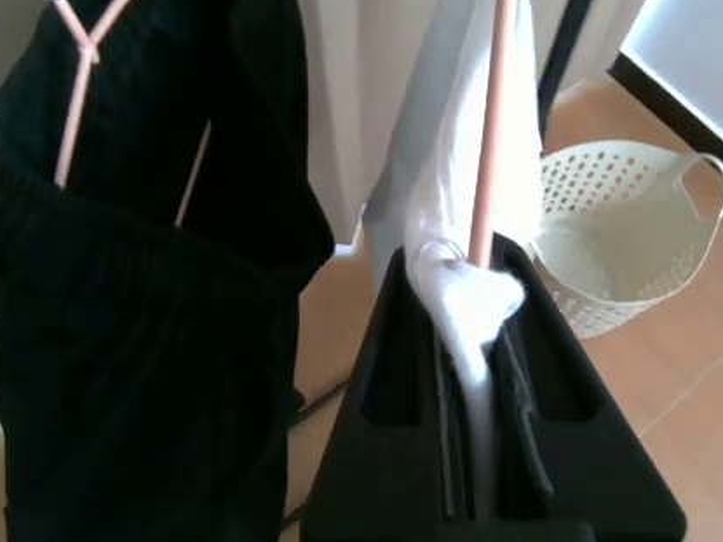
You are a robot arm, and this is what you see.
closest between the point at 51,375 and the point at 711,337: the point at 51,375
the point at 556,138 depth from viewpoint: 1.47 m
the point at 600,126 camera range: 1.48 m
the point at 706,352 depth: 1.20 m
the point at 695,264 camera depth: 1.01 m
